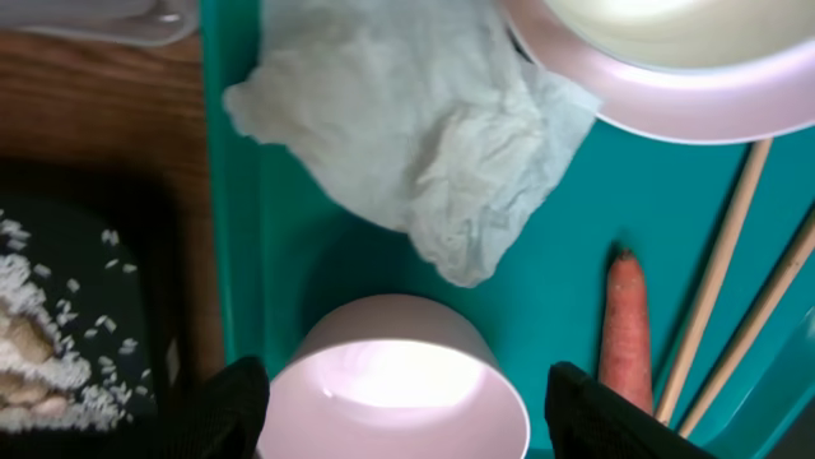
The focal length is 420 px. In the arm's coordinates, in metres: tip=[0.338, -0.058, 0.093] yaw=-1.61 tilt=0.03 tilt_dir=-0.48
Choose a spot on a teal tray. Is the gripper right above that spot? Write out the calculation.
Teal tray: pixel (307, 259)
Spot straight below the gripper: (404, 243)
Error right in the image ≈ -0.045 m
Error up in the image ≈ -0.023 m
Image right, in the arm's axes = (cos(yaw), sin(yaw)) = (cos(-1.61), sin(-1.61)) = (-0.039, -0.999)
Image up, in the arm's axes = (-sin(yaw), cos(yaw)) = (0.999, -0.039)
Move = error right × image right + error up × image up = -0.045 × (-0.039, -0.999) + (-0.023) × (0.999, -0.039) = (-0.021, 0.046) m
Goal = tip + move = (0.338, -0.058) + (-0.021, 0.046) = (0.317, -0.012) m
Length of the move = √((-0.021)² + 0.046²) = 0.051 m
Lined up (within 0.02 m)? 0.051 ≥ 0.02, so no
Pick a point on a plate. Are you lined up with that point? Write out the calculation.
Plate: pixel (743, 103)
Spot straight below the gripper: (404, 243)
Error right in the image ≈ 0.123 m
Error up in the image ≈ 0.051 m
Image right, in the arm's axes = (cos(yaw), sin(yaw)) = (cos(-1.61), sin(-1.61)) = (-0.039, -0.999)
Image up, in the arm's axes = (-sin(yaw), cos(yaw)) = (0.999, -0.039)
Move = error right × image right + error up × image up = 0.123 × (-0.039, -0.999) + 0.051 × (0.999, -0.039) = (0.046, -0.125) m
Goal = tip + move = (0.338, -0.058) + (0.046, -0.125) = (0.384, -0.183) m
Length of the move = √(0.046² + (-0.125)²) = 0.133 m
Lined up (within 0.02 m)? 0.133 ≥ 0.02, so no
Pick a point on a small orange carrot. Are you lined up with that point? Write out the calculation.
Small orange carrot: pixel (627, 333)
Spot straight below the gripper: (404, 243)
Error right in the image ≈ 0.104 m
Error up in the image ≈ -0.052 m
Image right, in the arm's axes = (cos(yaw), sin(yaw)) = (cos(-1.61), sin(-1.61)) = (-0.039, -0.999)
Image up, in the arm's axes = (-sin(yaw), cos(yaw)) = (0.999, -0.039)
Move = error right × image right + error up × image up = 0.104 × (-0.039, -0.999) + (-0.052) × (0.999, -0.039) = (-0.056, -0.102) m
Goal = tip + move = (0.338, -0.058) + (-0.056, -0.102) = (0.282, -0.160) m
Length of the move = √((-0.056)² + (-0.102)²) = 0.116 m
Lined up (within 0.02 m)? 0.116 ≥ 0.02, so no
